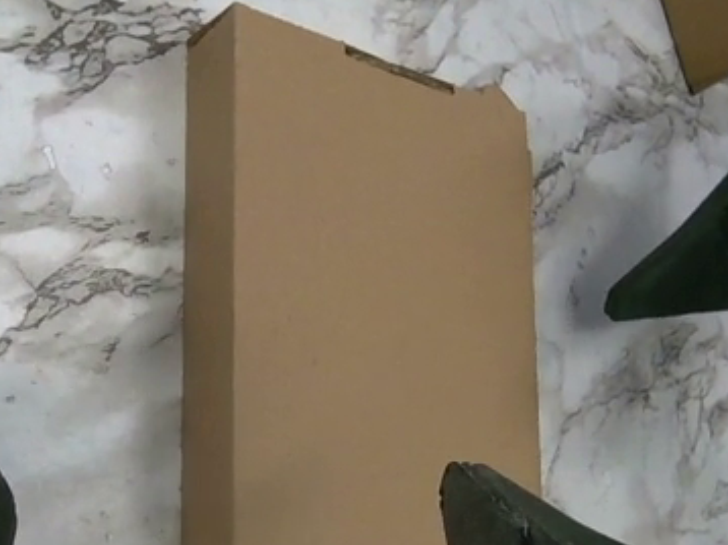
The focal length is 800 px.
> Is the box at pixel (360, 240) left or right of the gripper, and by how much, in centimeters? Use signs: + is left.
-3.7
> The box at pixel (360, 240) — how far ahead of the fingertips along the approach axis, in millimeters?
110
